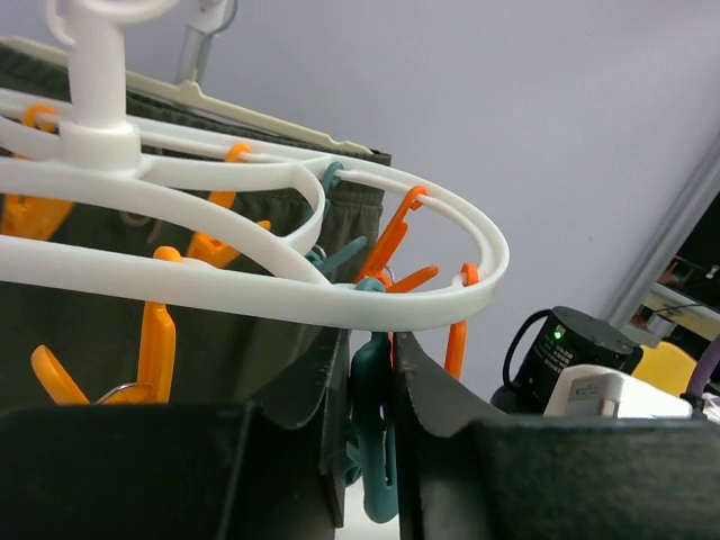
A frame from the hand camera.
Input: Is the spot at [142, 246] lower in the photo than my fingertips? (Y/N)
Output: N
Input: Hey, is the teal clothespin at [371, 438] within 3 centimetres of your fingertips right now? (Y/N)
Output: N
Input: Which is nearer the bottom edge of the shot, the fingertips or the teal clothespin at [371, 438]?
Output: the teal clothespin at [371, 438]
